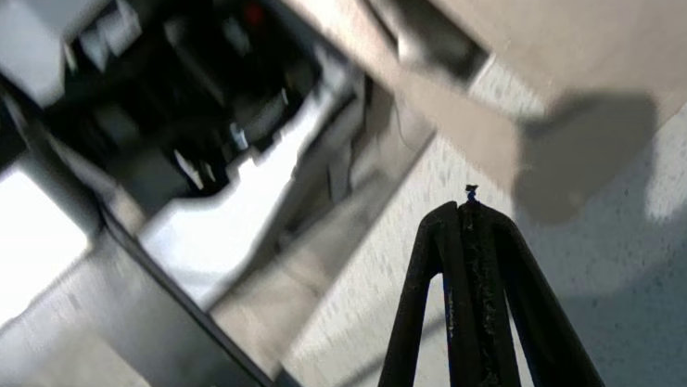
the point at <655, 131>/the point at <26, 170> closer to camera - the point at <655, 131>
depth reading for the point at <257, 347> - 36.4 cm
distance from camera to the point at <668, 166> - 31.2 cm
